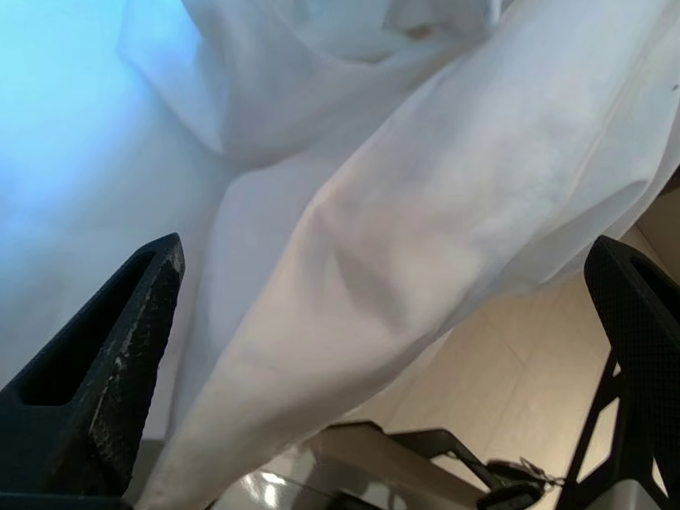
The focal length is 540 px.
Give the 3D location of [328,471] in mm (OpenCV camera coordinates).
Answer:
(-11, 211, 516)

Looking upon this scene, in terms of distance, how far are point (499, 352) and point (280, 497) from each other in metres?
0.764

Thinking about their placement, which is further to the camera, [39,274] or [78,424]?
[39,274]

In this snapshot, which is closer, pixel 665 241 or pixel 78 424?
pixel 78 424

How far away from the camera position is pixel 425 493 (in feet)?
1.897

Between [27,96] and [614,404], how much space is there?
45.9cm

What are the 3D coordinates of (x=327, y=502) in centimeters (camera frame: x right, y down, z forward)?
(-1.2, 23.6, 50.4)

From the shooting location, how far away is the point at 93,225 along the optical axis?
7.17 inches

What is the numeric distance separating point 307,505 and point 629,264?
1.485 ft

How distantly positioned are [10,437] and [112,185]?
12.9cm

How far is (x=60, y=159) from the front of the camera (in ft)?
0.600

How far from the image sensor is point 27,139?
7.21 inches

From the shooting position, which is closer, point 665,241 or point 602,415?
point 602,415

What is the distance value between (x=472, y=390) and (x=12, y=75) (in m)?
0.993

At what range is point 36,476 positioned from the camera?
0.063 metres

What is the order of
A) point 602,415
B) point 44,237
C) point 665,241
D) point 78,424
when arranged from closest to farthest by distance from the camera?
point 78,424, point 44,237, point 602,415, point 665,241

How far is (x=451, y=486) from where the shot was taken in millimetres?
612

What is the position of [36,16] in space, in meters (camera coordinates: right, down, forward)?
(-0.108, -0.085, 0.193)

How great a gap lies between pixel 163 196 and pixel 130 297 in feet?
0.309

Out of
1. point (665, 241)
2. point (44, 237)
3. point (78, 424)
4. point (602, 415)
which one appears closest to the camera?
point (78, 424)

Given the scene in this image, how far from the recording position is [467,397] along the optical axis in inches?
40.59

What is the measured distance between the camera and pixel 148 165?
186mm

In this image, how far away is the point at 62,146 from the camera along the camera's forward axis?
0.184 meters
